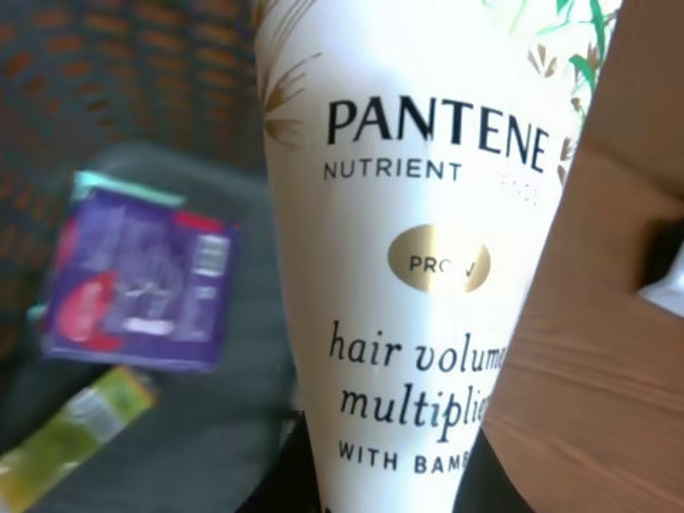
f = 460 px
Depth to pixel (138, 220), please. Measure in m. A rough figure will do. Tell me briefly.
The z-distance from the camera to pixel (138, 220) is 0.36 metres.
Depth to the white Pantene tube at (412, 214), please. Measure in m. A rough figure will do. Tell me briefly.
The z-distance from the camera to the white Pantene tube at (412, 214) is 0.06 metres.
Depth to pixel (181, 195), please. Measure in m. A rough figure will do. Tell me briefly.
The z-distance from the camera to pixel (181, 195) is 0.45 metres.
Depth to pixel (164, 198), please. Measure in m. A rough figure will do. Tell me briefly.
The z-distance from the camera to pixel (164, 198) is 0.45 metres.
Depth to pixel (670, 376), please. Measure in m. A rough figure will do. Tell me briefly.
The z-distance from the camera to pixel (670, 376) is 0.55 metres.
